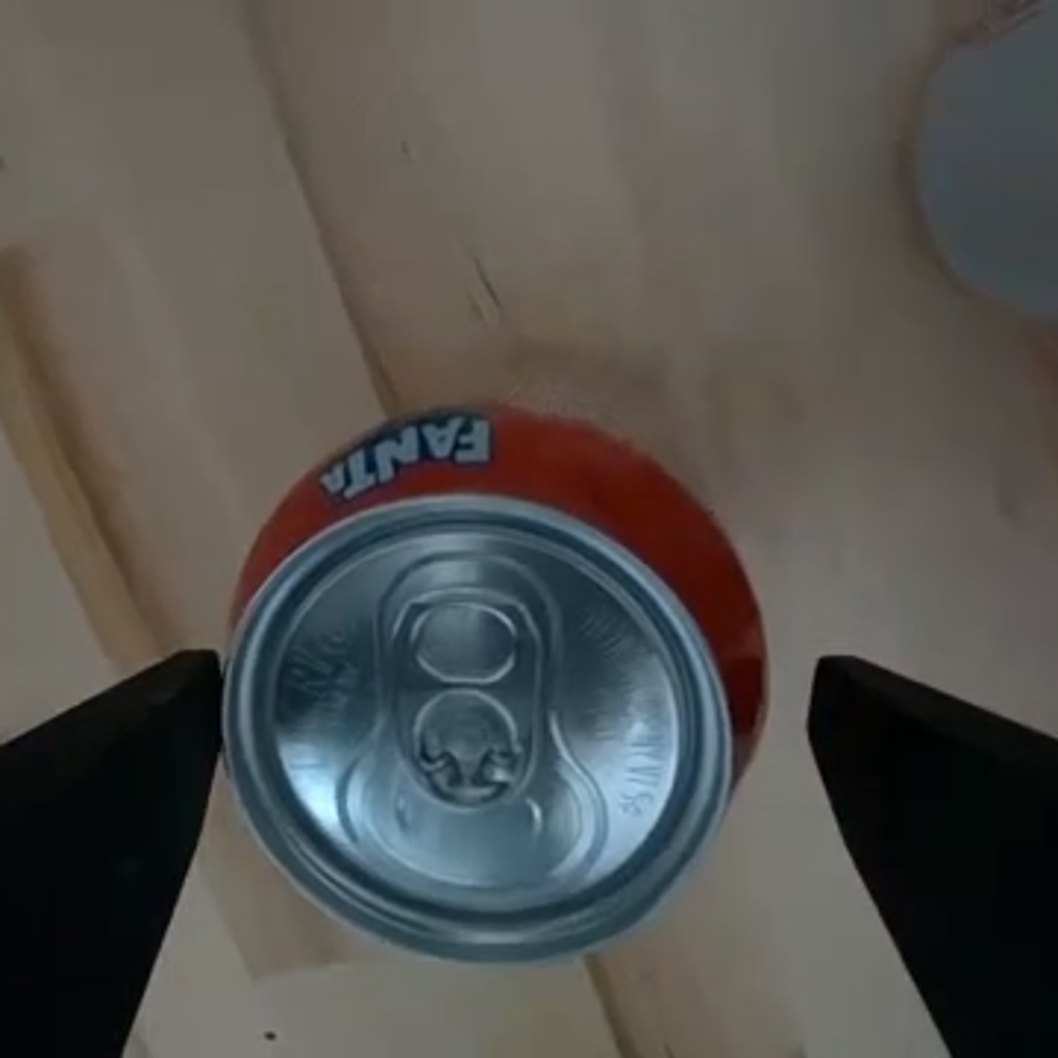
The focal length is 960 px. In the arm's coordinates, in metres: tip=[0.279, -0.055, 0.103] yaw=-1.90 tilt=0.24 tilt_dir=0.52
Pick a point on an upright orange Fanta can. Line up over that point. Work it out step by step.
Upright orange Fanta can: at (492, 706)
Where the gripper would land: (526, 703)
Gap right in the image ≈ -0.002 m
Gap up in the image ≈ 0.003 m
Image right, in the arm's axes = (cos(yaw), sin(yaw)) = (cos(-1.90), sin(-1.90)) = (-0.323, -0.946)
Image up, in the arm's axes = (-sin(yaw), cos(yaw)) = (0.946, -0.323)
Move = gap right * image right + gap up * image up = -0.002 * (-0.323, -0.946) + 0.003 * (0.946, -0.323) = (0.003, 0.001) m
New position = tip + move = (0.279, -0.055) + (0.003, 0.001) = (0.282, -0.054) m
Distance to move = sqrt(0.003^2 + 0.001^2) = 0.003 m
Already lined up (within 0.02 m)? 0.003 < 0.02, so yes
